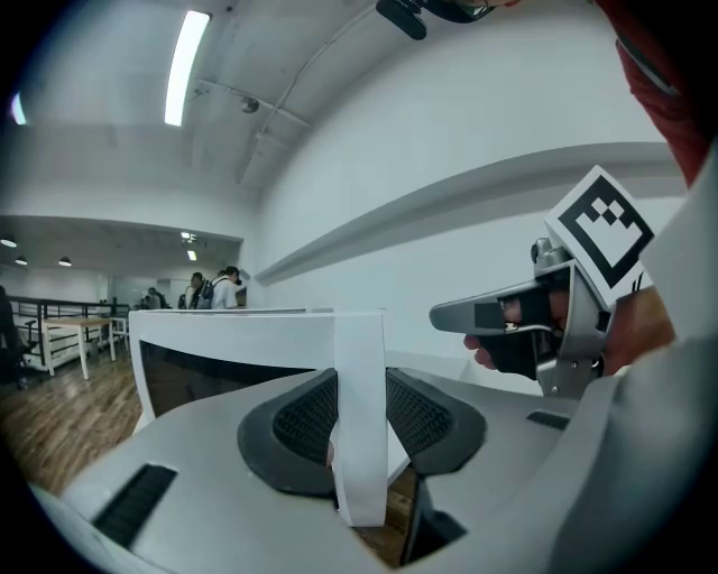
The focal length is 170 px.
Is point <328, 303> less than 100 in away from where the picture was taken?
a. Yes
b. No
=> a.
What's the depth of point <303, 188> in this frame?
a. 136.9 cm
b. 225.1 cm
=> a.
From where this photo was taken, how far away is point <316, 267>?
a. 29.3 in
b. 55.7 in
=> b.
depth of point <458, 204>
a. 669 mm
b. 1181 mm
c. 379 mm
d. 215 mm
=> a.
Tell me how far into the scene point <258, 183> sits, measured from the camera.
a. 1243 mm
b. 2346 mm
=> b.
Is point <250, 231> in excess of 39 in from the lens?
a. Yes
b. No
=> a.
